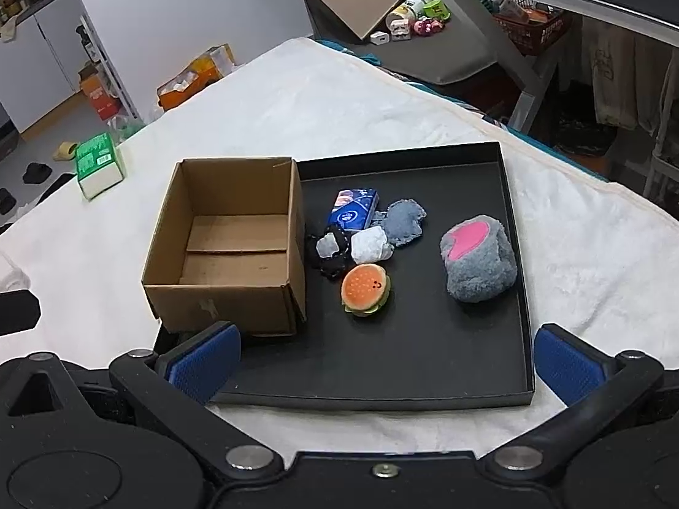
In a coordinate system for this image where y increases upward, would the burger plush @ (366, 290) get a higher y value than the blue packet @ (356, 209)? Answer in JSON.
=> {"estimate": "no"}
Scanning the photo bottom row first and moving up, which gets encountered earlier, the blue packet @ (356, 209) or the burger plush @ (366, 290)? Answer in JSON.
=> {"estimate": "the burger plush"}
